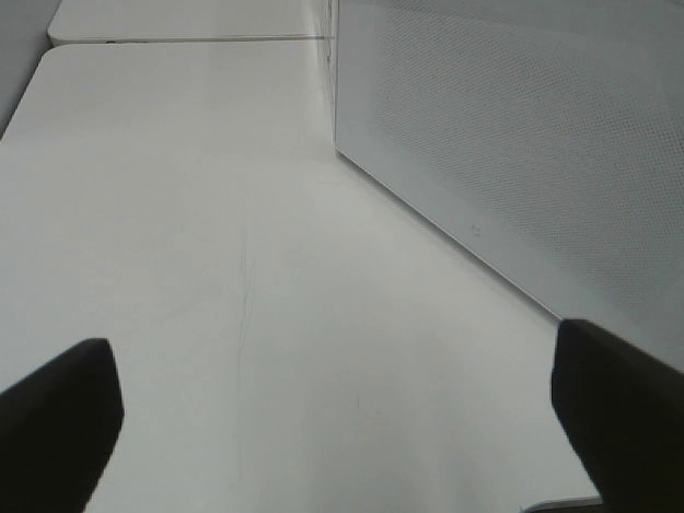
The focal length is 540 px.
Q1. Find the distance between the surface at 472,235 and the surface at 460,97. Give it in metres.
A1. 0.120 m

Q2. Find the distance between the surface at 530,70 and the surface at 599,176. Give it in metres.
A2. 0.078 m

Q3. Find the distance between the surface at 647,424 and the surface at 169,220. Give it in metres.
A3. 0.454 m

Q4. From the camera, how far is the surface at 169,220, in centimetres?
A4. 49.1 cm

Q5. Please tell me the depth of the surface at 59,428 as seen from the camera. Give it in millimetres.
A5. 98 mm

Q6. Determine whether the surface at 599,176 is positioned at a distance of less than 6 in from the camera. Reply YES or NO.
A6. NO

